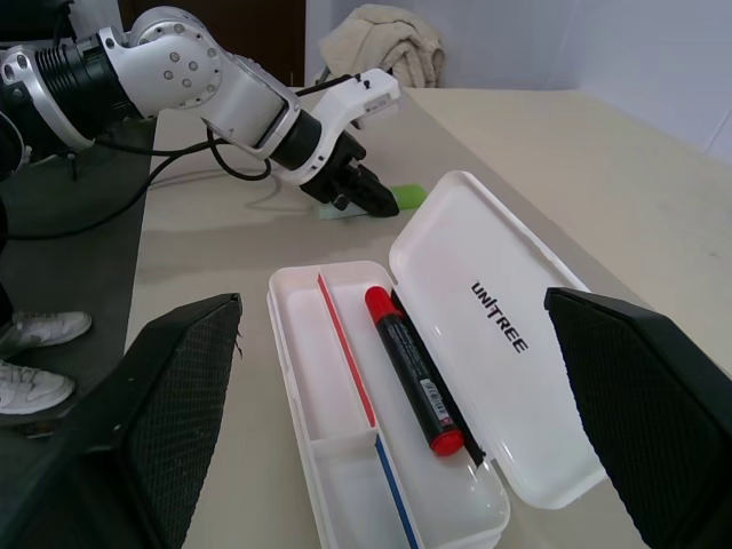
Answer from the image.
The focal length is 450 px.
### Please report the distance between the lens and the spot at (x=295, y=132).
34cm

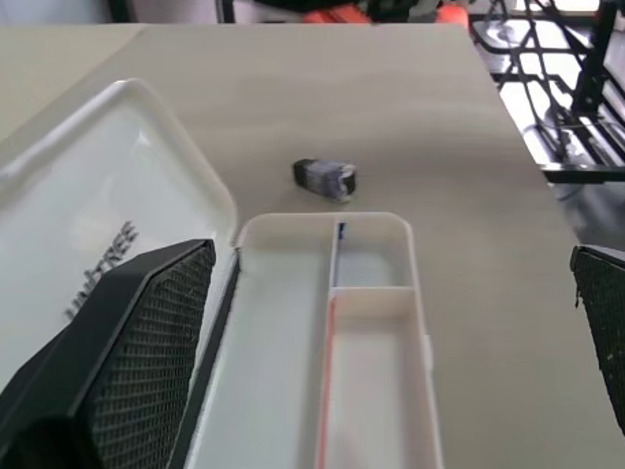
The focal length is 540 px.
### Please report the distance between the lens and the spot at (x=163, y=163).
26cm

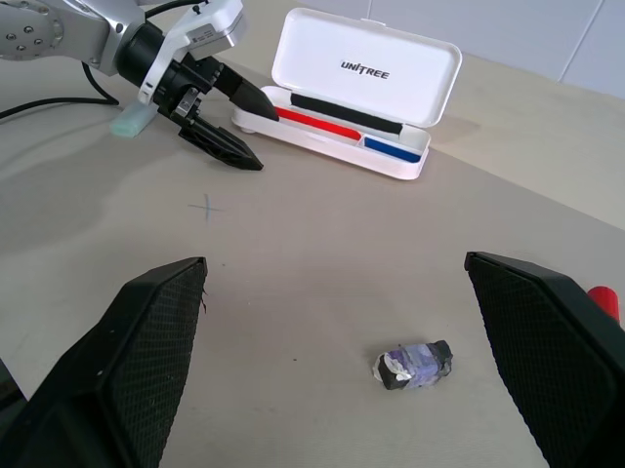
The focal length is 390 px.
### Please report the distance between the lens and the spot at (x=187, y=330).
9cm

